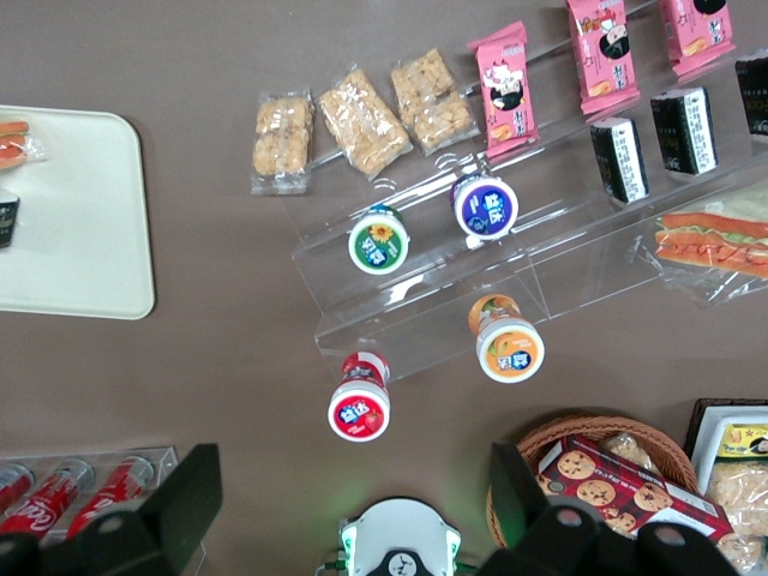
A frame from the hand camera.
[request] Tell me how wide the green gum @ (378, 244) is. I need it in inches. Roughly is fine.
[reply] about 2 inches
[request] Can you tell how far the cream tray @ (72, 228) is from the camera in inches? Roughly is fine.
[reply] about 24 inches
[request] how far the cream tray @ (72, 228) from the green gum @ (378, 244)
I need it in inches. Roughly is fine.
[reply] about 17 inches
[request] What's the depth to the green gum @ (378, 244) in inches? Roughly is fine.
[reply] about 17 inches
